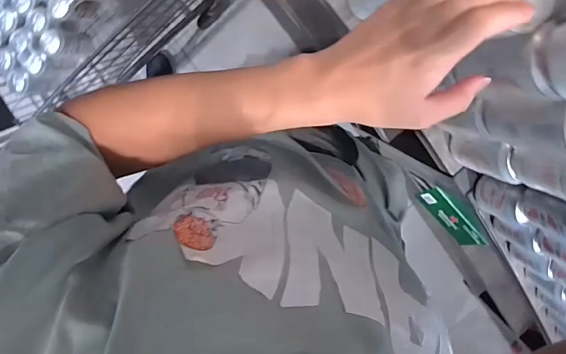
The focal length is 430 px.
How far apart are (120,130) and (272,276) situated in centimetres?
16.7

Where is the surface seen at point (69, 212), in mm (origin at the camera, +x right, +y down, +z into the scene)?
(-124, 25, 227)

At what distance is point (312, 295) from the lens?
0.248 metres

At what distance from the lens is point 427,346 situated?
10.95 inches

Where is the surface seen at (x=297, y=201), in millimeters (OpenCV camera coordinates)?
(12, 19, 333)

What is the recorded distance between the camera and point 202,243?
0.239m

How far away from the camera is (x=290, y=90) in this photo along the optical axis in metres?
0.294

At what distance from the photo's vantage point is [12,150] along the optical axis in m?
0.257

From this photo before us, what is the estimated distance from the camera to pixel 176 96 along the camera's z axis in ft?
0.981

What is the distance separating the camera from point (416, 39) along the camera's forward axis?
25.3cm

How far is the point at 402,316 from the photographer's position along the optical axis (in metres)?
0.282

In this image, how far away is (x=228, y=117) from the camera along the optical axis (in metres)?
0.304

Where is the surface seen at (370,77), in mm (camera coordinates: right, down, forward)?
(58, -64, 270)
